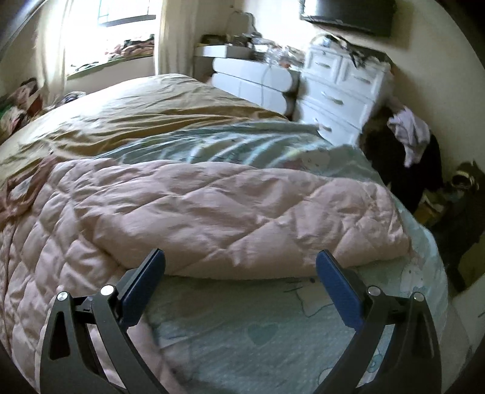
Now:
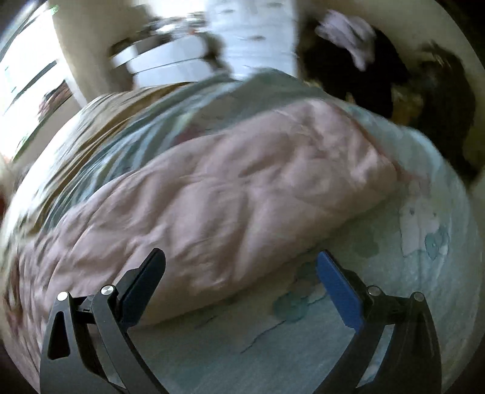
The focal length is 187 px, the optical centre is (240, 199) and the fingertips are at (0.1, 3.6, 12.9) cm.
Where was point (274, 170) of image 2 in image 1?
[356, 216]
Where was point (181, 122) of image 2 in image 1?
[290, 152]
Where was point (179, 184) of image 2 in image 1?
[298, 197]
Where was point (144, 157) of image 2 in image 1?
[255, 161]
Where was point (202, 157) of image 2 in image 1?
[315, 188]
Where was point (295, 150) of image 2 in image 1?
[366, 210]
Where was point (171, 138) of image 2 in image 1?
[281, 160]
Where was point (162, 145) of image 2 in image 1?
[274, 161]
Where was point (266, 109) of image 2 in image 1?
[351, 177]
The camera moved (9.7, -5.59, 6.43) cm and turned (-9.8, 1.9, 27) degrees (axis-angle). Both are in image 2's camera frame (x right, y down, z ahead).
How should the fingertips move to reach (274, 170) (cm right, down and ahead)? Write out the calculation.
Same point in image 1: (356, 216)
Lens distortion: too large to triangulate
Depth ≈ 13.5 cm
Right of the camera = (x - centre x) * depth / focal length = (274 - 240) * 13.5 / 187 = 2.5 cm
Down from the camera = (y - centre y) * depth / focal length = (170 - 199) * 13.5 / 187 = -2.1 cm
From the fingertips = (right, down, depth) - fingertips = (2.5, -2.1, 13.5) - (0.1, 3.6, 12.9) = (2.4, -5.7, 0.6) cm
Between the fingers? no
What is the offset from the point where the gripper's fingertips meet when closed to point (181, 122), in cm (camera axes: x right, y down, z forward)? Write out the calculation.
Same point in image 1: (290, 152)
Lens distortion: too large to triangulate
Depth ≈ 22.1 cm
Right of the camera ≈ -7.8 cm
Down from the camera ≈ -10.0 cm
From the fingertips = (right, down, depth) - fingertips = (-7.8, -10.0, 22.1) - (0.1, 3.6, 12.9) = (-7.9, -13.6, 9.2) cm
Between the fingers? no
